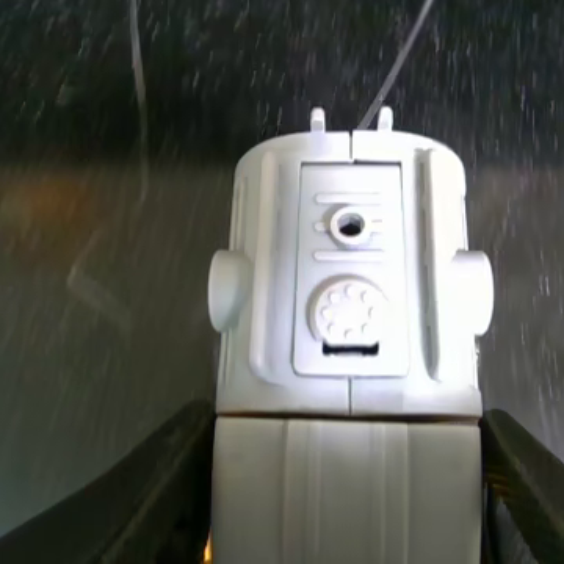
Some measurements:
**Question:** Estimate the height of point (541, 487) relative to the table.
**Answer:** about 8.5 cm

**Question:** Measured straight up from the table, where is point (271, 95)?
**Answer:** about 0.0 cm

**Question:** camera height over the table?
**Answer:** about 15.2 cm

